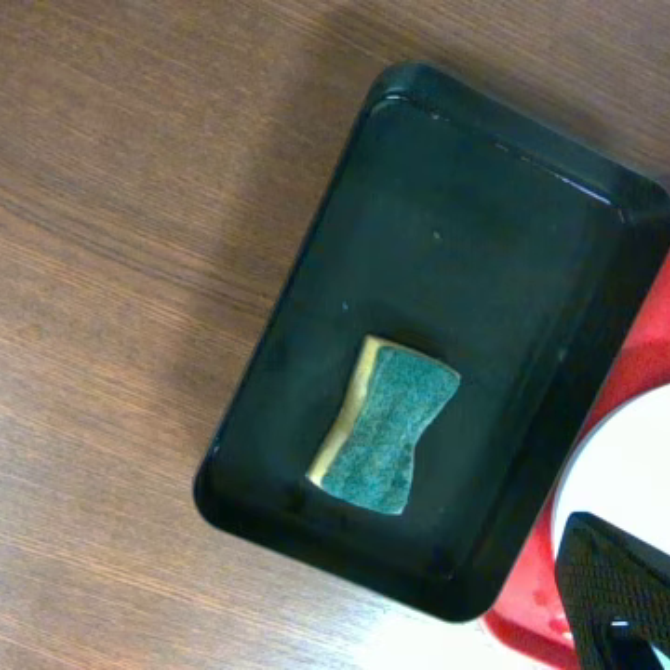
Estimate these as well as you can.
Prompt: how much left or right till im lined up with the sponge
Reply in plain English.
Response: It's 7.7 cm to the right.

Prompt: Give the straight-line distance between the tray at pixel (x=490, y=239) and the tool tip. Reply in plain English.
Response: That's about 31.2 cm.

Prompt: How far must the end effector move forward until its tips are level with the sponge? Reply in plain English.
Response: Still 21.9 cm.

